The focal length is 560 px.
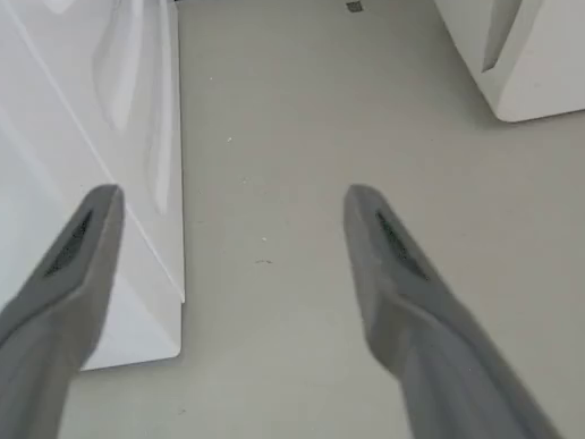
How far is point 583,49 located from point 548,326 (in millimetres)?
216

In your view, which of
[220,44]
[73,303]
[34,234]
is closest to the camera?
[73,303]

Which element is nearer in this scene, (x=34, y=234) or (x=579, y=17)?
(x=34, y=234)

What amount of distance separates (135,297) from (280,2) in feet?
1.64

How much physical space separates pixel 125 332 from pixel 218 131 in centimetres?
27.9

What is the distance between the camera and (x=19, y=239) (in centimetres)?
27.2

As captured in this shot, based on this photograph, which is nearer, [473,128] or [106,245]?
[106,245]

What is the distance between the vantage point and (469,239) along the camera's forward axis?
48.6cm

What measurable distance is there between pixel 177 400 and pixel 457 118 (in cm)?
36.4

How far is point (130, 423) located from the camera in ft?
1.42

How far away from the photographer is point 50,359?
73 millimetres

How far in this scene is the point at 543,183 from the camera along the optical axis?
19.90 inches

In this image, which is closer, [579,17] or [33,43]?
[33,43]

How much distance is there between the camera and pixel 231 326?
0.47 m

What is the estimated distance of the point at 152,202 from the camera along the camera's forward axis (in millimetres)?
410

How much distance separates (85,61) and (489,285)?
34.5cm

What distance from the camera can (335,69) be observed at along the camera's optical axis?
2.034ft

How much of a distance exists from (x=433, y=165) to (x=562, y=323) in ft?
0.56

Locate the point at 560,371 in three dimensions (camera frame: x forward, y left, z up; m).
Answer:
(0.423, -0.186, -0.105)

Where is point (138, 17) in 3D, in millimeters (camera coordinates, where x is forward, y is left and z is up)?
(483, 139, 185)

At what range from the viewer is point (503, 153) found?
527 mm

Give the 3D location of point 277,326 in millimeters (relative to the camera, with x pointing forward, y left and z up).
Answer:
(463, 13, -86)

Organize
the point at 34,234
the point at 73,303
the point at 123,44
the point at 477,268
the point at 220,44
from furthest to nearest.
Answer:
the point at 220,44, the point at 477,268, the point at 123,44, the point at 34,234, the point at 73,303
